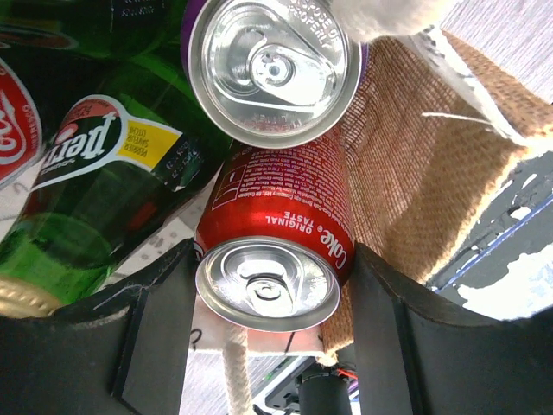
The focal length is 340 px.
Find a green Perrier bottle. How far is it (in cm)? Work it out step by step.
Pixel: (136, 149)
Endpoints: (53, 143), (144, 239)
Size in the image = √((144 − 53)² + (239 − 143)²) = 132 px
Physical size ≈ 4.5 cm
Depth = focal length × physical size ÷ size in the image = 340 × 4.5 ÷ 132 = 11.6 cm
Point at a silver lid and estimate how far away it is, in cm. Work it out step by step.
Pixel: (268, 284)
Endpoints: (196, 284), (337, 284)
Size in the image = 337 − 196 = 141 px
Physical size ≈ 5.0 cm
Depth = focal length × physical size ÷ size in the image = 340 × 5.0 ÷ 141 = 12.1 cm
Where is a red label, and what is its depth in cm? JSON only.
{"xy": [289, 194], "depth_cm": 11.4}
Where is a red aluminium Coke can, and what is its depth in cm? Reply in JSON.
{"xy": [273, 245], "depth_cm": 10.8}
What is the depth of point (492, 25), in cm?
20.0
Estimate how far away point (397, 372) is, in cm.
8.1
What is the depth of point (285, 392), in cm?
46.1
